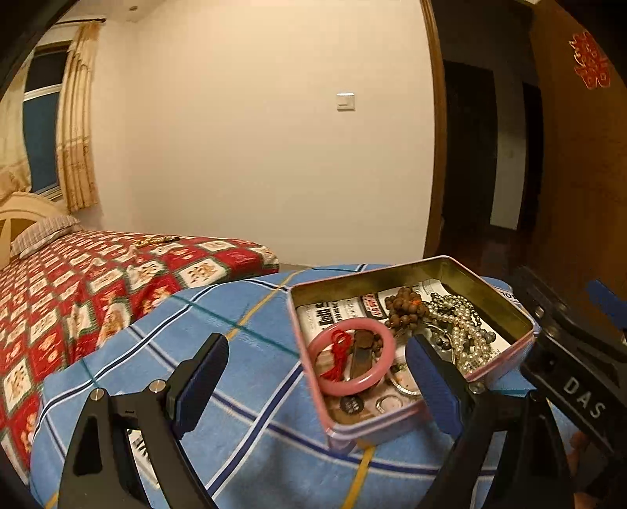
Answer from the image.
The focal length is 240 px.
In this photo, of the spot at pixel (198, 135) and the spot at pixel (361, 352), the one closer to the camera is the spot at pixel (361, 352).
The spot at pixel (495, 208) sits 225 cm from the camera.
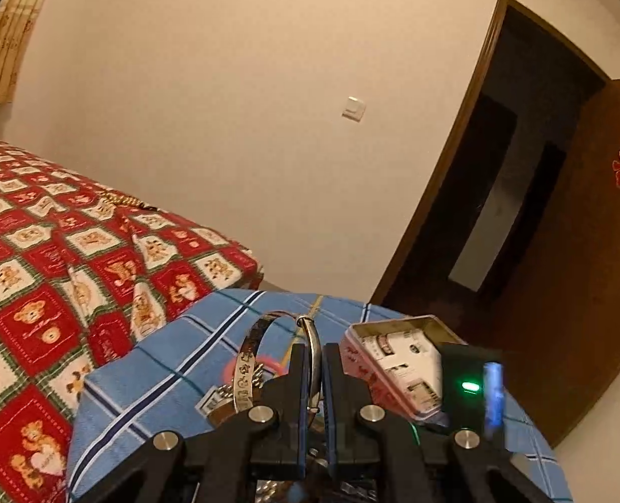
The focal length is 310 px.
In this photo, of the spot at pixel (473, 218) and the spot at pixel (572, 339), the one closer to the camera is the spot at pixel (572, 339).
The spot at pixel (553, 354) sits 96 cm from the camera.
